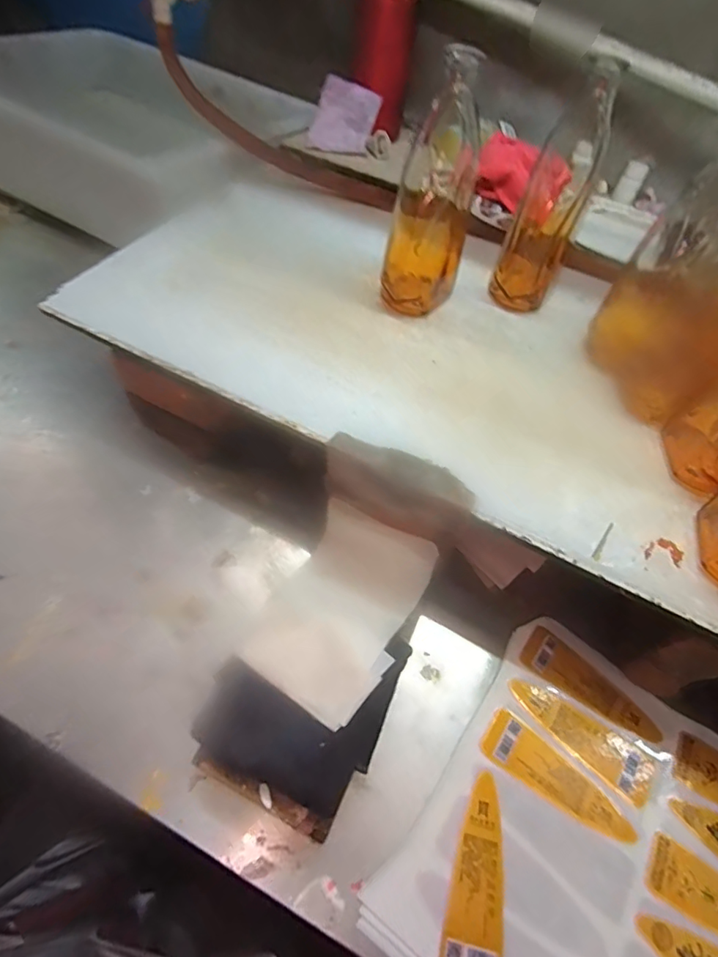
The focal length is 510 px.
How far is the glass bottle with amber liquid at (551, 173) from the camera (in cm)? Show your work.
Endpoints: (614, 60), (506, 309)
Actual size ~ 27.1 cm
Size in the image = sqrt((614 - 506)**2 + (309 - 60)**2) = 271 px
Distance from the camera = focal length * actual size / size in the image = 510 * 27.1 / 271 = 51.0 cm
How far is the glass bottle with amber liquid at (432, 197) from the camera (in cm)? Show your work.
Endpoints: (464, 43), (408, 316)
Actual size ~ 26.8 cm
Size in the image = sqrt((464 - 408)**2 + (316 - 43)**2) = 279 px
Distance from the camera = focal length * actual size / size in the image = 510 * 26.8 / 279 = 49.0 cm
